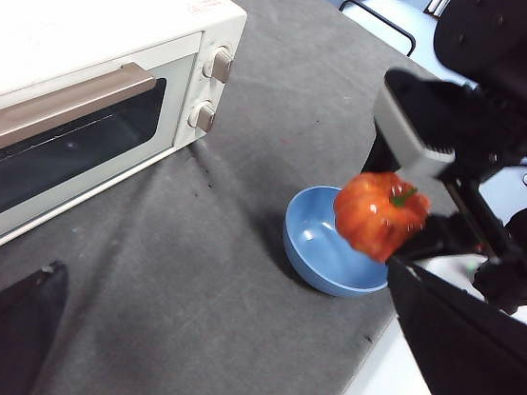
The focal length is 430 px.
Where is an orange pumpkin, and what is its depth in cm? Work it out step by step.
Location: (380, 208)
Endpoints: (349, 241), (408, 182)
Apparent span = sqrt((408 - 349)^2 + (241 - 182)^2) = 83 px
Physical span ≈ 5.9 cm
Depth = focal length * physical span / apparent span = 430 * 5.9 / 83 = 30.6 cm
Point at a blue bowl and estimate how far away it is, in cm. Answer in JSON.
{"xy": [319, 252], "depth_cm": 52.1}
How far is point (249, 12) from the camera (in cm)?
87.8
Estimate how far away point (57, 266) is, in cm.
11.7
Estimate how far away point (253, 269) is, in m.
0.486
